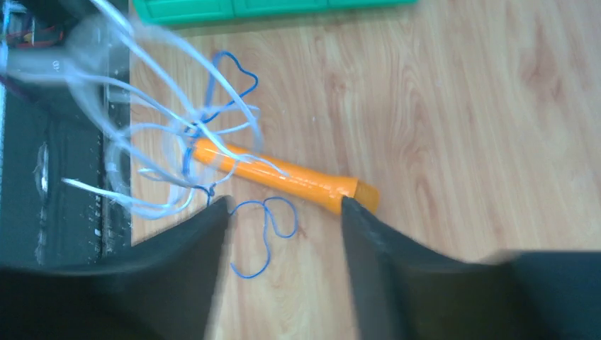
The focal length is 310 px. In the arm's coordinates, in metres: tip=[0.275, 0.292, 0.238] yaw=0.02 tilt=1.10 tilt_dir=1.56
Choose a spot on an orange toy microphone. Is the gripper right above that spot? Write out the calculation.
Orange toy microphone: at (319, 188)
Spot straight below the gripper: (285, 224)
Gap right in the image ≈ 0.039 m
Gap up in the image ≈ 0.038 m
Image right, in the arm's axes = (cos(yaw), sin(yaw)) = (cos(0.02), sin(0.02)) = (1.000, 0.020)
Image up, in the arm's axes = (-sin(yaw), cos(yaw)) = (-0.020, 1.000)
Move = gap right · image right + gap up · image up = 0.039 · (1.000, 0.020) + 0.038 · (-0.020, 1.000) = (0.038, 0.039) m
New position = tip + move = (0.275, 0.292) + (0.038, 0.039) = (0.313, 0.331) m
Distance to move = √(0.038² + 0.039²) = 0.054 m
Lined up (within 0.02 m)? 0.054 ≥ 0.02, so no
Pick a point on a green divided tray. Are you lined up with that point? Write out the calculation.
Green divided tray: at (173, 13)
Spot straight below the gripper: (285, 224)
Gap right in the image ≈ -0.142 m
Gap up in the image ≈ 0.263 m
Image right, in the arm's axes = (cos(yaw), sin(yaw)) = (cos(0.02), sin(0.02)) = (1.000, 0.020)
Image up, in the arm's axes = (-sin(yaw), cos(yaw)) = (-0.020, 1.000)
Move = gap right · image right + gap up · image up = -0.142 · (1.000, 0.020) + 0.263 · (-0.020, 1.000) = (-0.147, 0.260) m
New position = tip + move = (0.275, 0.292) + (-0.147, 0.260) = (0.128, 0.552) m
Distance to move = √((-0.147)² + 0.260²) = 0.299 m
Lined up (within 0.02 m)? 0.299 ≥ 0.02, so no
